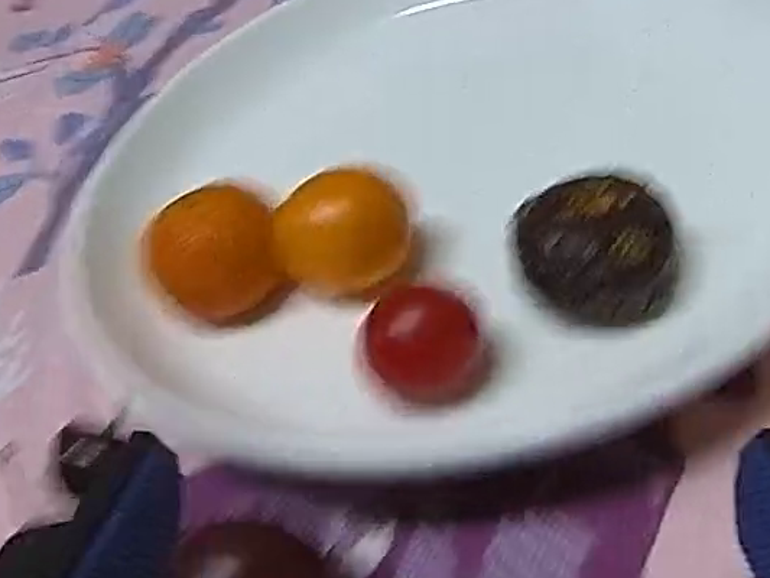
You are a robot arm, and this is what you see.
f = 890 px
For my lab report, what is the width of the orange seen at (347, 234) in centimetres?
3.8 centimeters
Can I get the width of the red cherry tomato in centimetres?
2.9 centimeters
